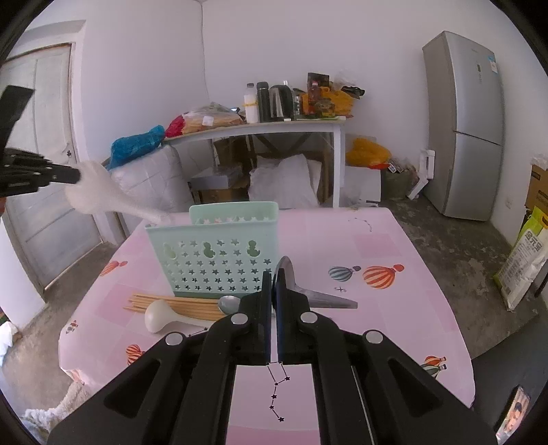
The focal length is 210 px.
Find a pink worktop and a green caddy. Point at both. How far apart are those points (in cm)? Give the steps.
Pink worktop: pixel (394, 308), depth: about 26.8 cm
Green caddy: pixel (219, 253), depth: about 26.9 cm
Difference in the image plane: about 27.5 cm
Depth difference = 26.9 - 26.8 = 0.1 cm
Straight-line distance = sqrt(difference in the image plane^2 + depth difference^2) = sqrt(27.5^2 + 0.1^2) = 27.5 cm
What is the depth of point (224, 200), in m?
1.44
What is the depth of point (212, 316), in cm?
28.7
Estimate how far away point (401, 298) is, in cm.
28.2
